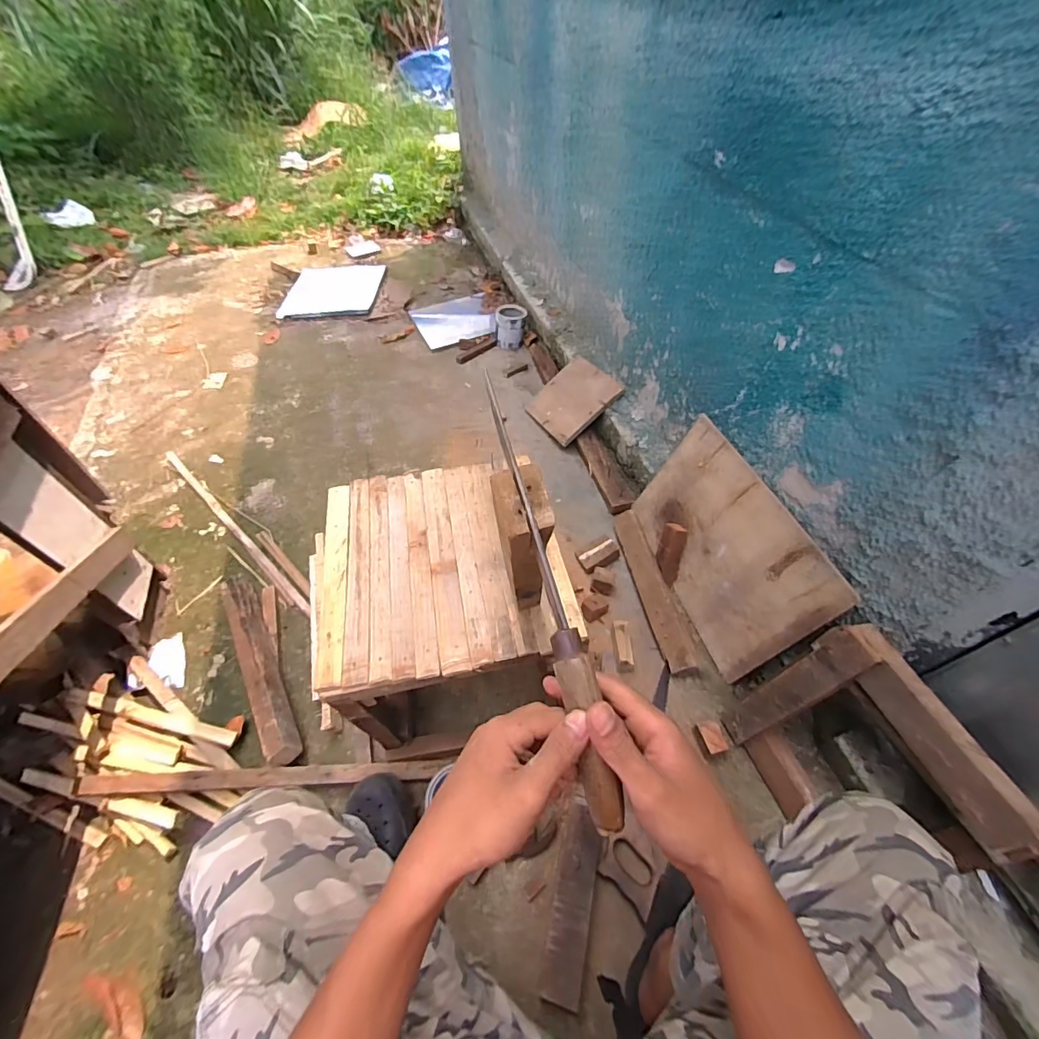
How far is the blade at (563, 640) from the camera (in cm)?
35.2
